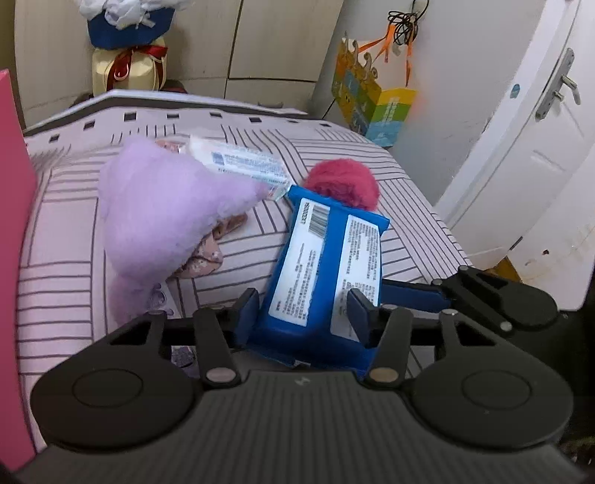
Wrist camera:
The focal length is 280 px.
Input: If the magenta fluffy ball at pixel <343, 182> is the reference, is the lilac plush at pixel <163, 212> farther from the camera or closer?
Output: closer
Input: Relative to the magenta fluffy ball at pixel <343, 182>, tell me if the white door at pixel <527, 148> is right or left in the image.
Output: right
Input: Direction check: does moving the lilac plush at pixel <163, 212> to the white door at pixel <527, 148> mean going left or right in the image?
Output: right
